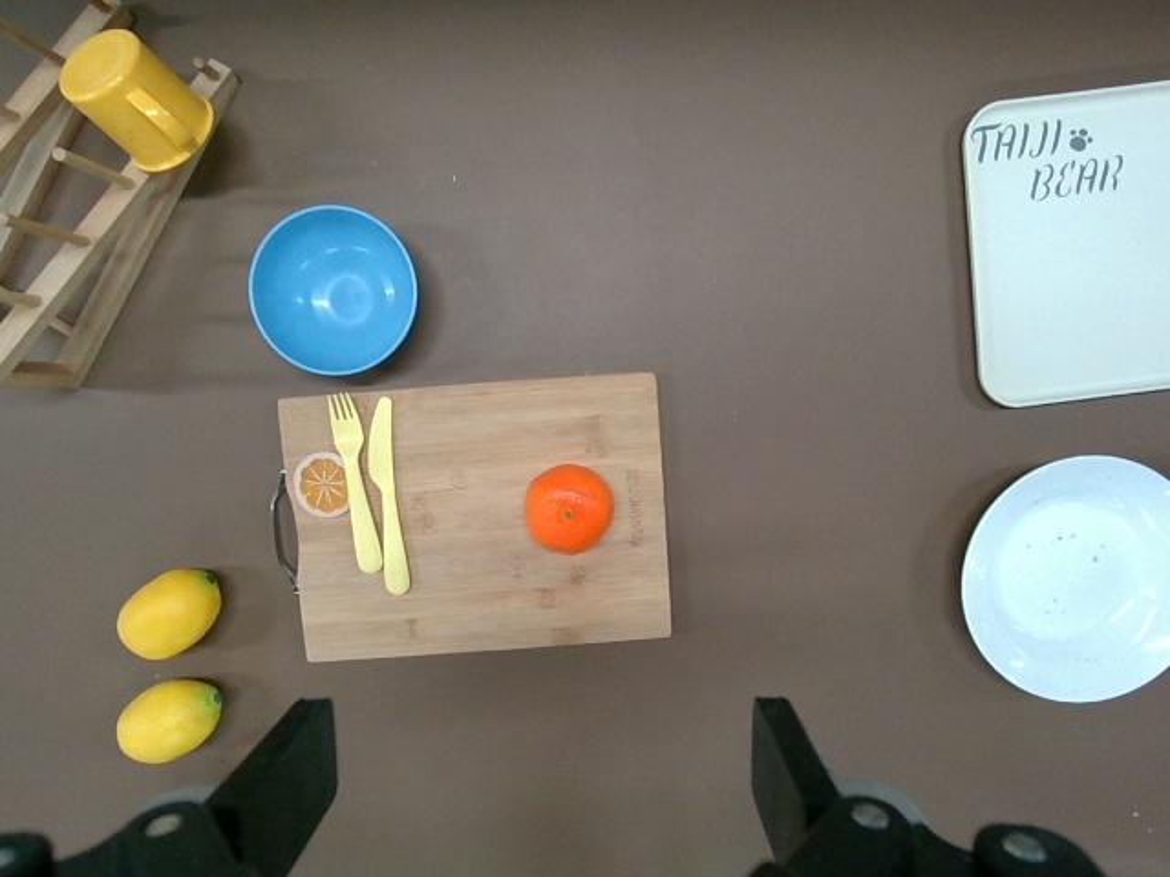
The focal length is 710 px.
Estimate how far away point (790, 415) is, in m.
0.634
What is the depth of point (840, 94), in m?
0.611
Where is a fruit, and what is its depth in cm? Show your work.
Position in the image: (172, 611)
Edges: (150, 581), (192, 643)
Span in pixels = sqrt((192 - 150)^2 + (643 - 581)^2) = 75 px
Real span ≈ 6.3 cm
Distance = focal length * real span / span in pixels = 710 * 6.3 / 75 = 59.6 cm
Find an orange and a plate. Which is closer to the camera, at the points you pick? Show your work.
Orange: at (571, 497), depth ≈ 56.7 cm
Plate: at (1066, 567), depth ≈ 64.4 cm
Depths: 56.7 < 64.4
Answer: orange
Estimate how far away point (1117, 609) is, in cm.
64.7
